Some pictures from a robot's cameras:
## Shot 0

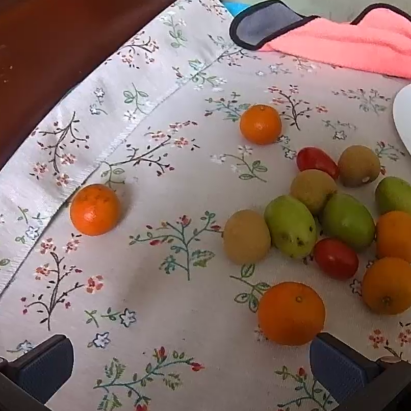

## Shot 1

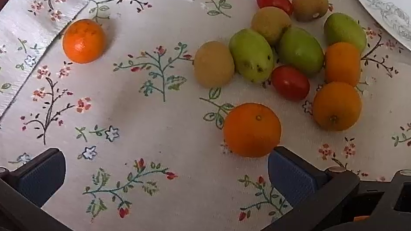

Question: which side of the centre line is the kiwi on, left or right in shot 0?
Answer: right

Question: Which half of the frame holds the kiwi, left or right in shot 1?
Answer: right

